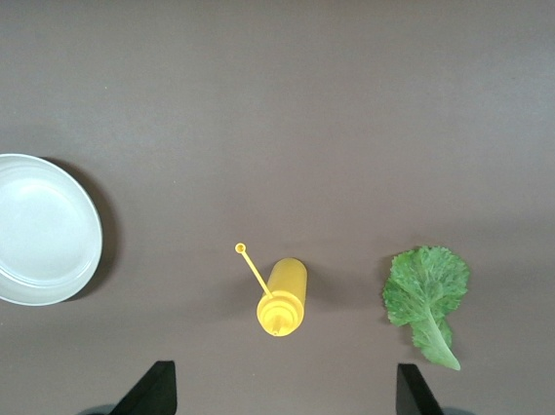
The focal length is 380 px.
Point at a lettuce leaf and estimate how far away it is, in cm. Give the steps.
Location: (426, 298)
Endpoints: (419, 348), (429, 247)
Size in the image = √((429 - 419)² + (348 - 247)²) = 101 px
True size ≈ 13.8 cm
Depth = focal length × true size / size in the image = 380 × 13.8 / 101 = 51.9 cm
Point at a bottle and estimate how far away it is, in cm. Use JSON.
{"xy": [282, 298], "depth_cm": 37.4}
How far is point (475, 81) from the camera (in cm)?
46.9
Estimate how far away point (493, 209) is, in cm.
49.9
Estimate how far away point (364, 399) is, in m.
0.551
